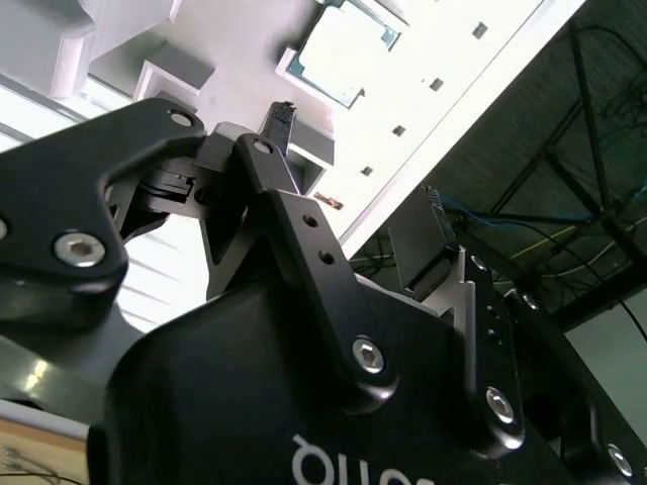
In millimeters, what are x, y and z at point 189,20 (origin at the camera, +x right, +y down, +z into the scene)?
(-81, -135, 244)

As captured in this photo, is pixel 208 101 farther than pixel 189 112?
Yes

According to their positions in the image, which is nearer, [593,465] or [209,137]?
[593,465]

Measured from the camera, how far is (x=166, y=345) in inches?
2.44

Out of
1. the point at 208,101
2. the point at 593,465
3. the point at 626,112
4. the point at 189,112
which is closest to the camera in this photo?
the point at 593,465

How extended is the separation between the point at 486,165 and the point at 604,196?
36.2 centimetres

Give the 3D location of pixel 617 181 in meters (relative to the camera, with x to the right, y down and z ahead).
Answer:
(0.916, -0.185, 1.226)

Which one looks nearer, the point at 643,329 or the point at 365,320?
the point at 365,320

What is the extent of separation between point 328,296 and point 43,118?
0.32m

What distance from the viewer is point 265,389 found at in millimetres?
64

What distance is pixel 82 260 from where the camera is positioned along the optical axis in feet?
0.20

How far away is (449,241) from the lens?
5.27 inches

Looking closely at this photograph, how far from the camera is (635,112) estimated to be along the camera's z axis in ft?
3.60

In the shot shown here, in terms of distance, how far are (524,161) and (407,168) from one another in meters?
1.04

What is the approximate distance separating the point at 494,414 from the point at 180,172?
3.47 inches

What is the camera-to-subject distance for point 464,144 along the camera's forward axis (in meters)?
1.16

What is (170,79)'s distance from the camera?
230 mm

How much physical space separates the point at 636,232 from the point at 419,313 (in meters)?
1.62

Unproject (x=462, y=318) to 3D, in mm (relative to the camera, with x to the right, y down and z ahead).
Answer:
(34, 19, 97)

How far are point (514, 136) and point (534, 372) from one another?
1189mm

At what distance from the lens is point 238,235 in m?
0.10

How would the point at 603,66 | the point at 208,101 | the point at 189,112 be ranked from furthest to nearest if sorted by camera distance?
the point at 603,66 → the point at 208,101 → the point at 189,112

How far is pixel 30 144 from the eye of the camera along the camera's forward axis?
7.4 centimetres
